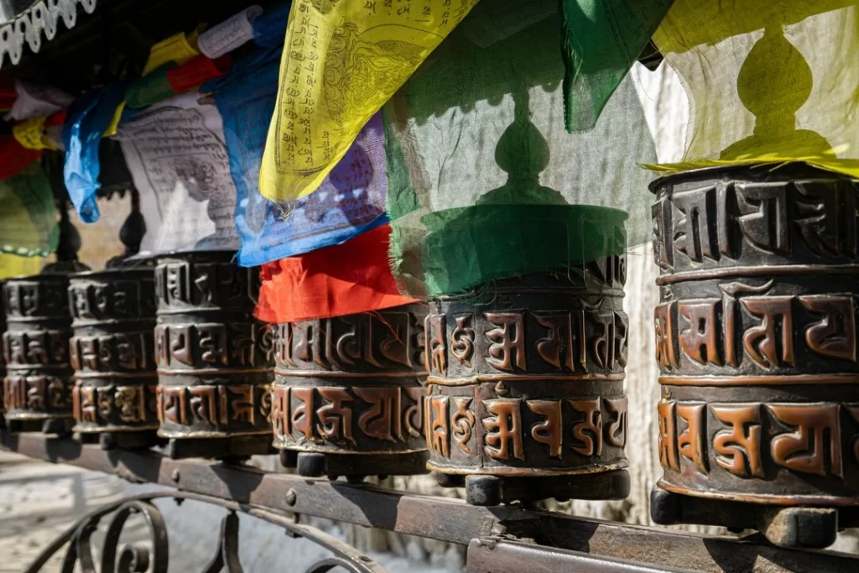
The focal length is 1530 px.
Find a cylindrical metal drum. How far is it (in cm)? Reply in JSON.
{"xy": [531, 386], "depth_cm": 150.4}
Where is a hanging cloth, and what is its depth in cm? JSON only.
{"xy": [314, 210], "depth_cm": 169.3}
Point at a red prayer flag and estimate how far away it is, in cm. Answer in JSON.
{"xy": [331, 281], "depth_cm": 171.7}
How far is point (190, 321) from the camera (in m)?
1.951
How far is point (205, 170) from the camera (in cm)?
200.2
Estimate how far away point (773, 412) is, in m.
1.310
